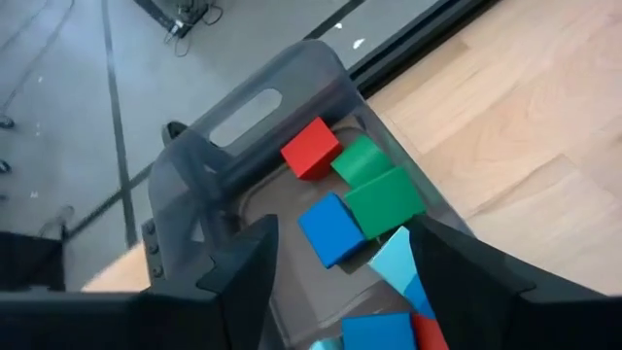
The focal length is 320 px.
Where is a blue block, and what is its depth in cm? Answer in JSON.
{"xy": [332, 228], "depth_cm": 19.2}
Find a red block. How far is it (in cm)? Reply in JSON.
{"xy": [312, 147], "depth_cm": 22.4}
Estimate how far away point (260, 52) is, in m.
1.657
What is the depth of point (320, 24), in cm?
153.4
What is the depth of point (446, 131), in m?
0.209
